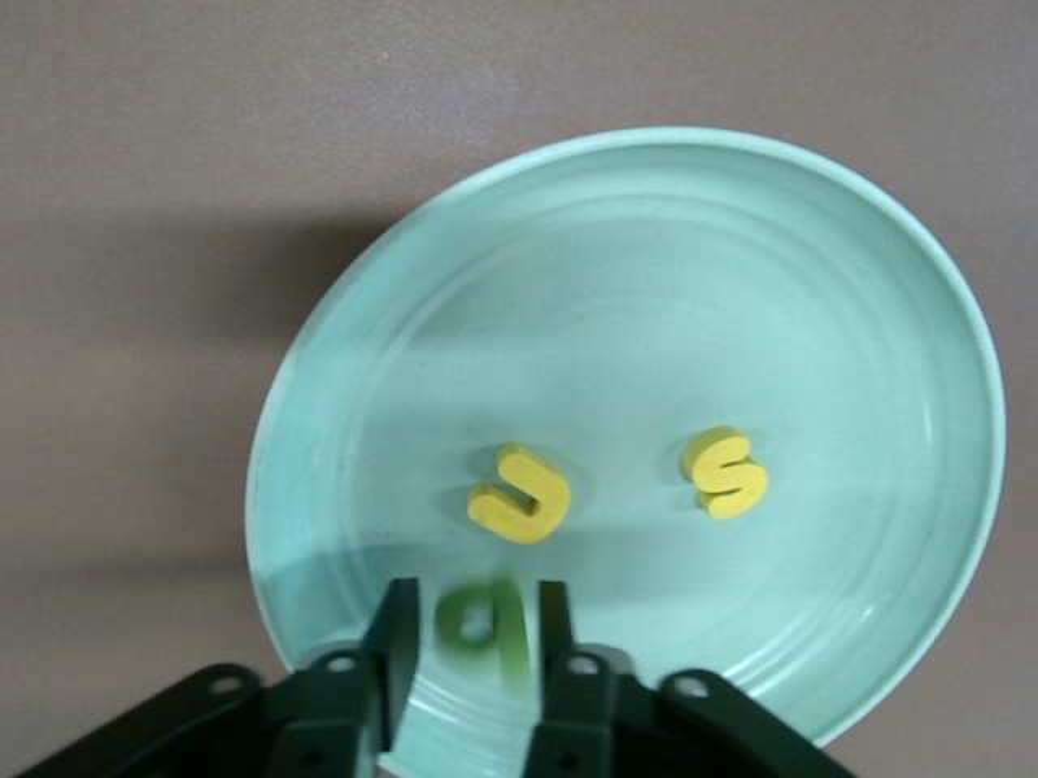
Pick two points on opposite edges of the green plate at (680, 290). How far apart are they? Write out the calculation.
Physical size ≈ 19.8 cm
Edge pixels: (247, 486), (1004, 410)
Apparent size = sqrt((1004 - 247)^2 + (486 - 410)^2) = 761 px
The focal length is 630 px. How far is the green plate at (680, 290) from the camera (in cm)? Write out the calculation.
Depth = focal length * physical size / apparent size = 630 * 19.8 / 761 = 16.4 cm
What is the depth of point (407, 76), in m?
0.149
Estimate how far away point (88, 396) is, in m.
0.163
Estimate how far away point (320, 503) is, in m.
0.166
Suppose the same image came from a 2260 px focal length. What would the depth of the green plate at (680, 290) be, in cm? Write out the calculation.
Depth = focal length * physical size / apparent size = 2260 * 19.8 / 761 = 58.8 cm
